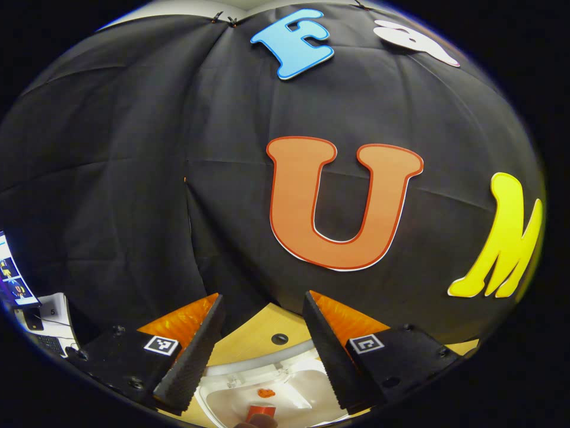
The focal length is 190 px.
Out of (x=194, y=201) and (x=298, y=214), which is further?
(x=194, y=201)

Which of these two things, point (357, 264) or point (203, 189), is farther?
point (203, 189)

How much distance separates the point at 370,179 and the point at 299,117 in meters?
0.205

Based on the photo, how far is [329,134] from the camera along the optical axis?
332 mm

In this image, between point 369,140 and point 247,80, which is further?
point 247,80

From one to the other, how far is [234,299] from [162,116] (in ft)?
2.429

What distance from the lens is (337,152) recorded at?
0.332 m

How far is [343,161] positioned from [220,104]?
0.381 meters

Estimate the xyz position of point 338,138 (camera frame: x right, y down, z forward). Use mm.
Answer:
(105, -162, 327)

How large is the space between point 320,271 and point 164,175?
0.517 m

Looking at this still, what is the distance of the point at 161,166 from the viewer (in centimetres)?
45.4

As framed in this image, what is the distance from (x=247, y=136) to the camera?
1.377 feet

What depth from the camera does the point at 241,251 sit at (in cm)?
49.5

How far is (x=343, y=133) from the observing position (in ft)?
1.051

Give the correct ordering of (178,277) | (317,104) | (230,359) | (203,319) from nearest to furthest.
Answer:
(203,319) < (317,104) < (230,359) < (178,277)

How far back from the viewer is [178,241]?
543 millimetres

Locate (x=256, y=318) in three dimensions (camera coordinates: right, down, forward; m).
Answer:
(-0.086, 0.394, 0.536)

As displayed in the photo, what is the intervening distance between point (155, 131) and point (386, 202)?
615mm

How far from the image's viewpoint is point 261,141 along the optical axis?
0.408 m

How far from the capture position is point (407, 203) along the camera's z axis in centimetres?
28.6

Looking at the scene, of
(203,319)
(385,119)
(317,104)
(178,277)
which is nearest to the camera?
(203,319)

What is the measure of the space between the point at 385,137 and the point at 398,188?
0.349ft

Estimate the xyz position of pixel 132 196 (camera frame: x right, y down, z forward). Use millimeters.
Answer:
(-438, -61, 416)
